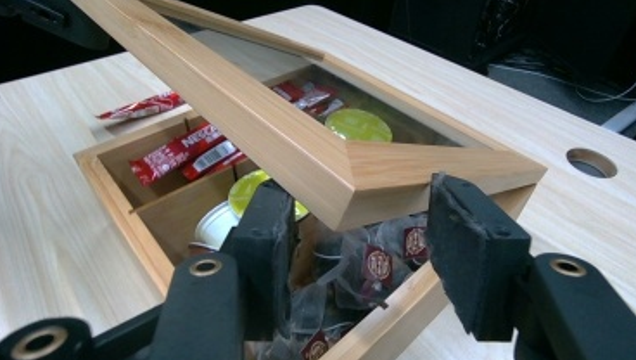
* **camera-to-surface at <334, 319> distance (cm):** 22
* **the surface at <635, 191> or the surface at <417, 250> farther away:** surface at <635, 191>
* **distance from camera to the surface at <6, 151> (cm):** 38
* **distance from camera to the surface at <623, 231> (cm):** 32
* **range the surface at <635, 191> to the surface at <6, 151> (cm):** 63
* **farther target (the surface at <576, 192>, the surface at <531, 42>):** surface at <531, 42>
